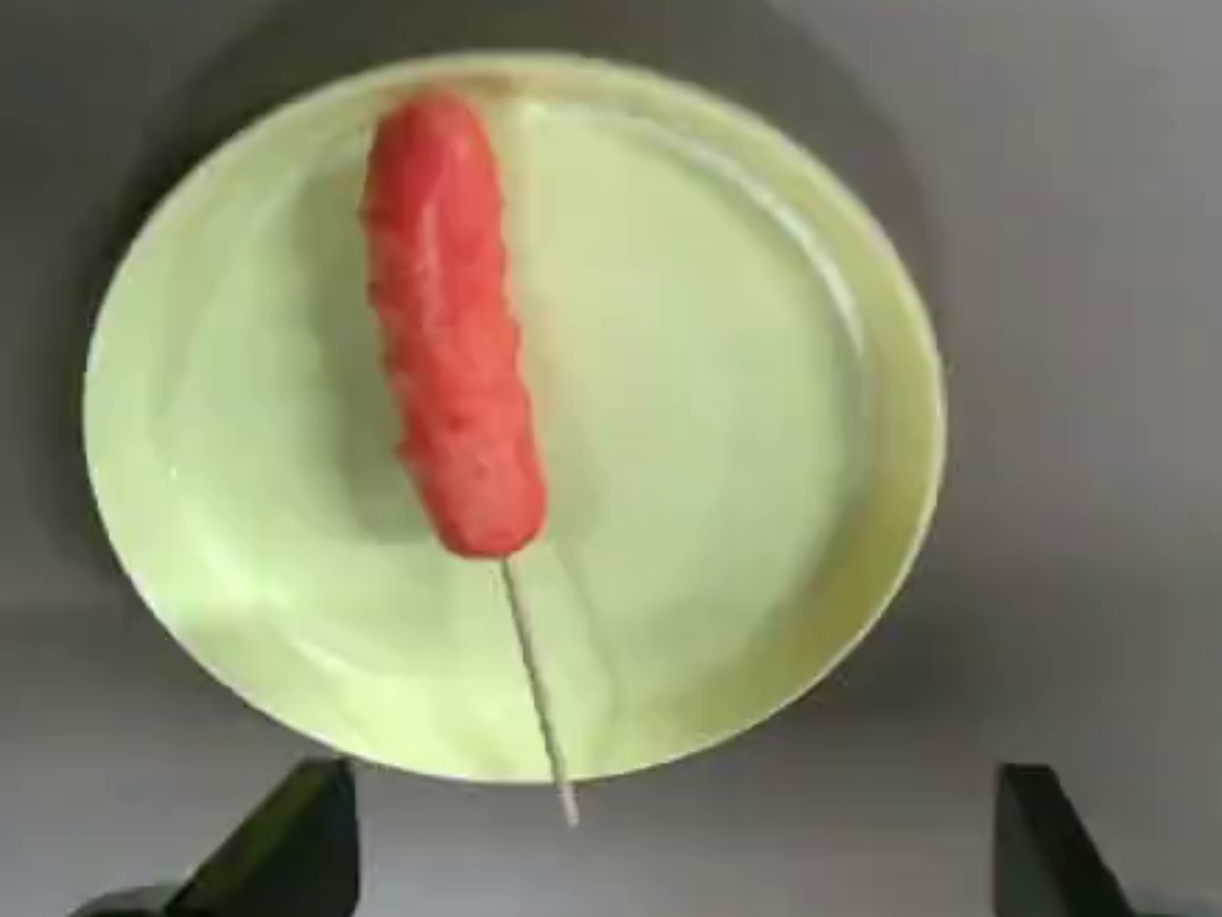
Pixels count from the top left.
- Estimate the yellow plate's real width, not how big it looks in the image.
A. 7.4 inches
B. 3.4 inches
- A
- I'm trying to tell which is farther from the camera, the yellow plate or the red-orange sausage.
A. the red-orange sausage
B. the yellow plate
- B
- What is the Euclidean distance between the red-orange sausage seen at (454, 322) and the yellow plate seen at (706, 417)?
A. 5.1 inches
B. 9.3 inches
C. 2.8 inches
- C
